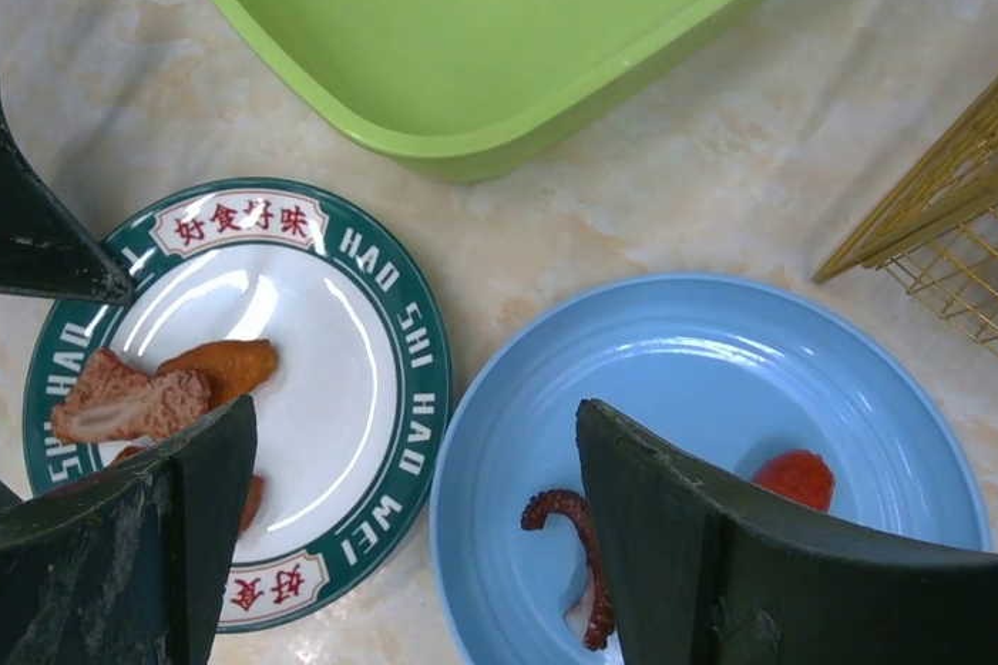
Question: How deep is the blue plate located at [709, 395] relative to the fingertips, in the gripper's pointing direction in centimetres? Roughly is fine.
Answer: 6 cm

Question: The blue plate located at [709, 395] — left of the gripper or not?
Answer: No

